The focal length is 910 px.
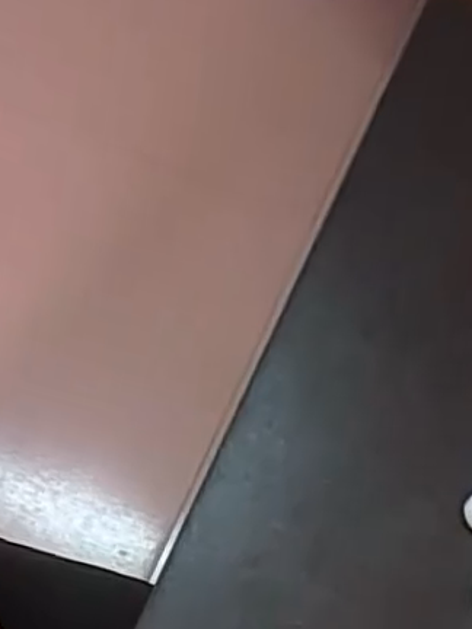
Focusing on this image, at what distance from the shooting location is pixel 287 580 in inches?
11.17

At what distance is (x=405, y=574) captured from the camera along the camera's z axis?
0.940 ft

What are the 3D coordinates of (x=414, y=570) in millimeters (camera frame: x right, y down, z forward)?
(57, 81, 287)

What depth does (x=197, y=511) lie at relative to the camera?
290 millimetres

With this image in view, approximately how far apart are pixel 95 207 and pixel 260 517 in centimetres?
153.6

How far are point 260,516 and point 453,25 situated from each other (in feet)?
0.727

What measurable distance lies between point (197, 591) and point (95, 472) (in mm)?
1345

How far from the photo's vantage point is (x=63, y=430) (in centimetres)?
175.4

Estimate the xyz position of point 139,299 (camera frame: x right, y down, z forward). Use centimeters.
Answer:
(-17.6, -2.6, 166.0)

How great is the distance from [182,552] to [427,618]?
0.260 ft

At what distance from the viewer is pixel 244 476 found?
0.982ft

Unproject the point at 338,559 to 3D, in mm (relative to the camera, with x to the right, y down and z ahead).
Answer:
(33, 79, 288)

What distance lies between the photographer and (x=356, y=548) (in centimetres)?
29.1

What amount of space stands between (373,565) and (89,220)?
1.578 m

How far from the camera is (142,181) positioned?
1699mm

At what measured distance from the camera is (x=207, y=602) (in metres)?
0.277

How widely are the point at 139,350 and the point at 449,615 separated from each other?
1.362 m

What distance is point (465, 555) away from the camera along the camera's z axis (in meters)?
0.287
